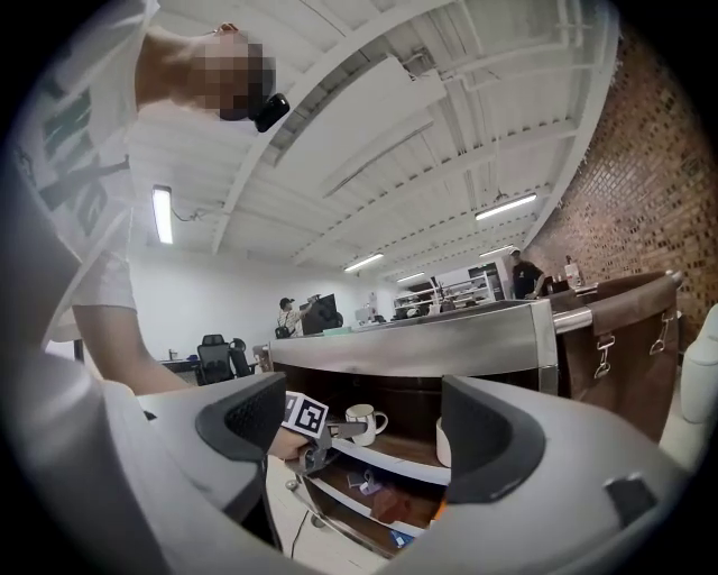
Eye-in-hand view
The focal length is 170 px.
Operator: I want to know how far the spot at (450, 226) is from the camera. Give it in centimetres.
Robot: Approximately 345.2 cm.
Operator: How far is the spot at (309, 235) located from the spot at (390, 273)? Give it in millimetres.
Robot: approx 2946 mm
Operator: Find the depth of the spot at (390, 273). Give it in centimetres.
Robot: I'd say 531.3 cm.
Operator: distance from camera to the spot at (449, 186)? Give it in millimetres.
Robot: About 2335 mm.
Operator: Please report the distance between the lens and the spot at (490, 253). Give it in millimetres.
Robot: Looks like 4422 mm.
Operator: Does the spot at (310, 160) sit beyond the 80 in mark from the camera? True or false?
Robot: false
